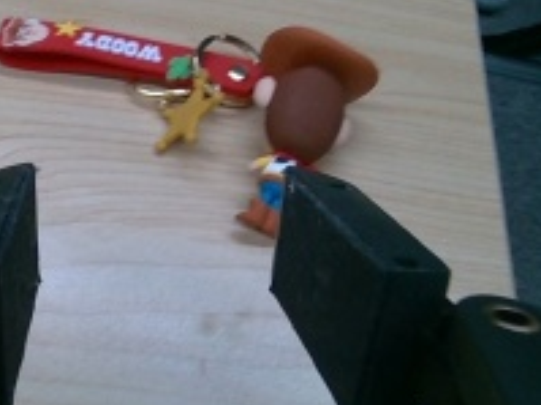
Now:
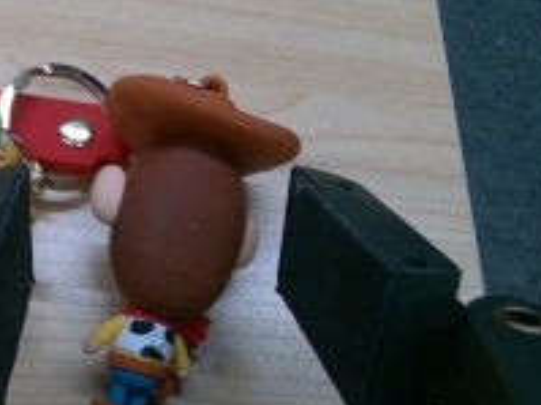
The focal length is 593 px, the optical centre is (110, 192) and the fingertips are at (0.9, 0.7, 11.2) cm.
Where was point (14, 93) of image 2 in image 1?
[201, 50]
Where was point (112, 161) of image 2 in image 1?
[268, 75]
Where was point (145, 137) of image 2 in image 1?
[285, 66]
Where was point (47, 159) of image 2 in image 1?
[222, 84]
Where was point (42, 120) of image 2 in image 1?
[217, 65]
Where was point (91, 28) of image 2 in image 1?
[242, 26]
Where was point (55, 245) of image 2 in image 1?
[223, 136]
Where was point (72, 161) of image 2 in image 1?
[236, 88]
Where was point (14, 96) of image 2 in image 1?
[201, 51]
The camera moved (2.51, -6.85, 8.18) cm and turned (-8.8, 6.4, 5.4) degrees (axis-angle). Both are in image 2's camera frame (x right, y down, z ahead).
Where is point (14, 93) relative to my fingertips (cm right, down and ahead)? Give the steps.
Same point in image 1: (201, 50)
Lens distortion: small
Corrected for the turn = (201, 50) rotated by (8.8, -6.4, -5.4) degrees = (118, -54)
Disparity in y = -54 - 93 = -147 px
Pixels from centre = -54 - 192 = -246 px
Depth = (focal length * move down - pixels from centre * move ahead) / disparity = (593 * (-6.85) - (-246) * 8.18) / (-147) = (-4062.05 - (-2012.28)) / (-147) = -2049.77 / (-147) = 13.9 cm
Right of the camera = (x - centre x) * depth / focal length = (14 - 110) * 13.9 / 593 = -2.3 cm
Down from the camera = (y - centre y) * depth / focal length = (93 - 192) * 13.9 / 593 = -2.3 cm
From the fingertips = (right, down, depth) - fingertips = (-2.3, -2.3, 13.9) - (0.9, 0.7, 11.2) = (-3.2, -3.0, 2.7) cm
Between the fingers? no
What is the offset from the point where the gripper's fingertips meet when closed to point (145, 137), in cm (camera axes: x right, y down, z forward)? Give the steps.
Same point in image 1: (285, 66)
Lens distortion: small
Corrected for the turn = (285, 66) rotated by (8.8, -6.4, -5.4) degrees = (204, -42)
Disparity in y = -42 - 137 = -179 px
Pixels from centre = -42 - 192 = -234 px
Depth = (focal length * move down - pixels from centre * move ahead) / disparity = (593 * (-6.85) - (-234) * 8.18) / (-179) = (-4062.05 - (-1914.12)) / (-179) = -2147.93 / (-179) = 12.0 cm
Right of the camera = (x - centre x) * depth / focal length = (145 - 110) * 12.0 / 593 = 0.7 cm
Down from the camera = (y - centre y) * depth / focal length = (137 - 192) * 12.0 / 593 = -1.1 cm
From the fingertips = (right, down, depth) - fingertips = (0.7, -1.1, 12.0) - (0.9, 0.7, 11.2) = (-0.2, -1.8, 0.8) cm
Between the fingers? maybe
